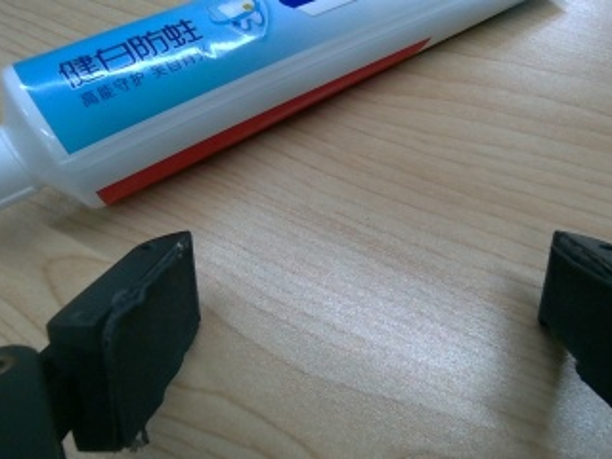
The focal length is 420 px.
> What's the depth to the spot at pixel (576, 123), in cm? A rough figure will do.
13 centimeters
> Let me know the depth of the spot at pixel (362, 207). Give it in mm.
117 millimeters
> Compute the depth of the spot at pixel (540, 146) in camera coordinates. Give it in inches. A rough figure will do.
5 inches
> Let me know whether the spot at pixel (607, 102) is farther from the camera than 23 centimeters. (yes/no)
no
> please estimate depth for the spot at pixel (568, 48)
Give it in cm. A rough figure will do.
14 centimeters
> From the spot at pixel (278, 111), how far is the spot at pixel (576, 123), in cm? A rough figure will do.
9 centimeters
